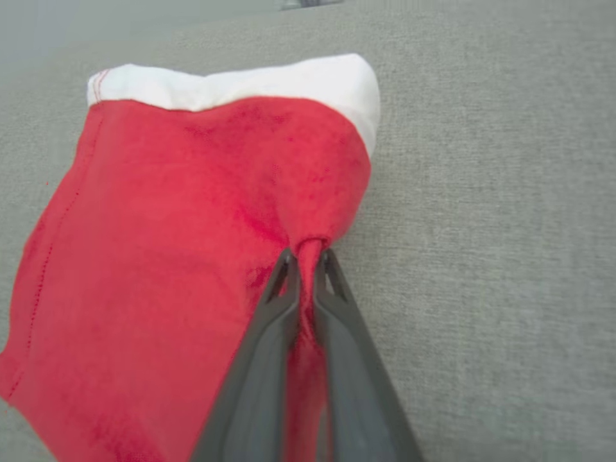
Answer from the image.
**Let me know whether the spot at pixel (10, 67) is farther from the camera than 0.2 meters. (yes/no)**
Yes.

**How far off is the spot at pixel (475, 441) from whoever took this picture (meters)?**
0.108

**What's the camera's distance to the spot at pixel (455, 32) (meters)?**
0.205

